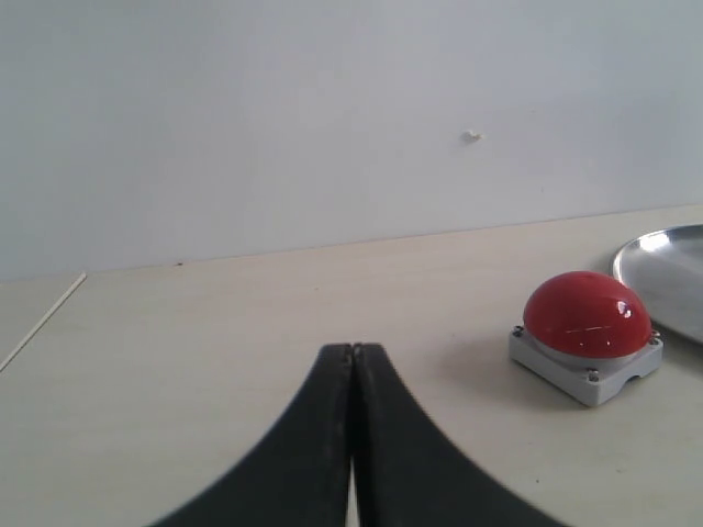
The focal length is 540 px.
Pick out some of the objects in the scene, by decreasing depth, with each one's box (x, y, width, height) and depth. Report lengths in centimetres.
silver metal plate: [612, 225, 91, 119], 56.8 cm
red dome push button: [509, 271, 154, 135], 39.7 cm

